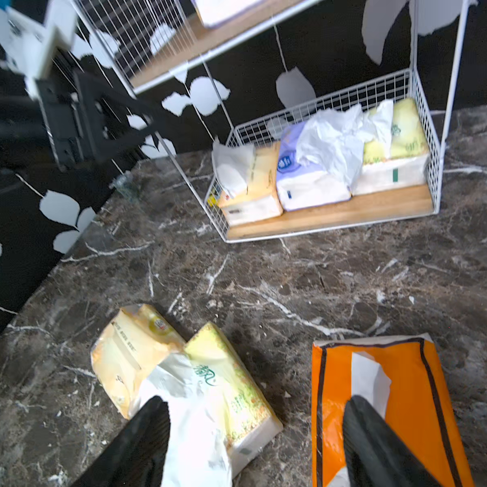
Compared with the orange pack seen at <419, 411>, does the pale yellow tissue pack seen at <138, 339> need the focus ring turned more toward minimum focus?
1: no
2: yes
1: no
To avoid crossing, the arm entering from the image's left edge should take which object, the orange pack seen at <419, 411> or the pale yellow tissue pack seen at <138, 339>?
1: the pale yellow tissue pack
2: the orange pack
1: the pale yellow tissue pack
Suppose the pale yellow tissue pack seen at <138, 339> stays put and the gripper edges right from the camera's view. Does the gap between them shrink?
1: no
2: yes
1: no
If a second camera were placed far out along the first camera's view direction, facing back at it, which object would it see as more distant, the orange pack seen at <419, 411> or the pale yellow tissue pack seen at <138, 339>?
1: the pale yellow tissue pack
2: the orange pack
2: the orange pack
